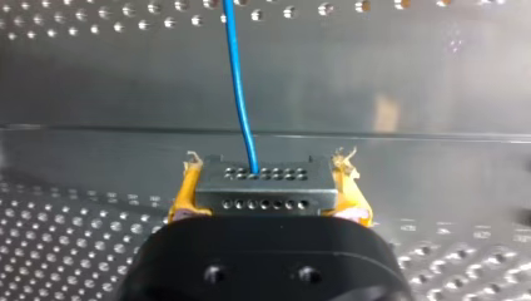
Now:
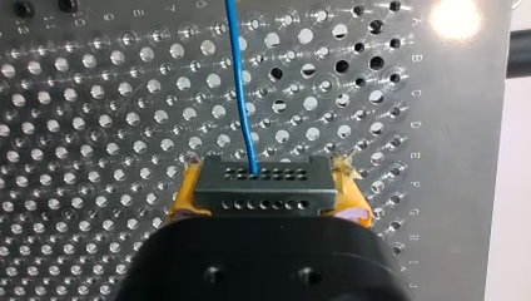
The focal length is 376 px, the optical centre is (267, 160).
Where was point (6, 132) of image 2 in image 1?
out of view
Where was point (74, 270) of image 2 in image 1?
out of view
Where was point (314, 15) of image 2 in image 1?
out of view
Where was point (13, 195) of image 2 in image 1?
out of view
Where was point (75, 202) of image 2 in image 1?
out of view
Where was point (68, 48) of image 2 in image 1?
out of view
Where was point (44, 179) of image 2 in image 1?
out of view
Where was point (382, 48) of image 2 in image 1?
out of view
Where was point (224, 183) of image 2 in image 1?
moved
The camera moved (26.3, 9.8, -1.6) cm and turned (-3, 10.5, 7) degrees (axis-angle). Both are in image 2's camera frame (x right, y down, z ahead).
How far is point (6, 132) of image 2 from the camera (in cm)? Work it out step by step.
Match in image 1: out of view, so can't triangulate
Depth ≈ 27.3 cm
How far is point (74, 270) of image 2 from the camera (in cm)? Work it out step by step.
Match in image 1: out of view, so can't triangulate
Depth ≈ 30.9 cm
